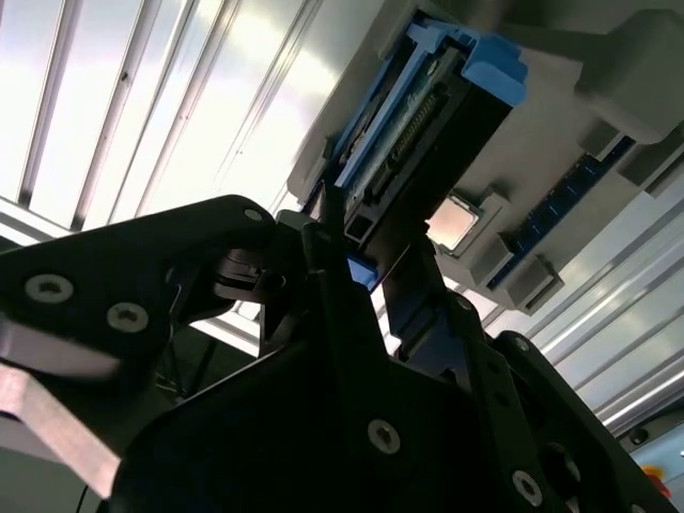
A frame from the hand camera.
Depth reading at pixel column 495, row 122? about 0.12 m
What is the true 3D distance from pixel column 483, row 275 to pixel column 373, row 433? about 0.25 m
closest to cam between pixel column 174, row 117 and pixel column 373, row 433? pixel column 373, row 433
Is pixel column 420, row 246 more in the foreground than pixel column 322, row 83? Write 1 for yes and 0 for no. 1
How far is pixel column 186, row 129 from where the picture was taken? about 0.28 m
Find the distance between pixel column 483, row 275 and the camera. about 0.30 m
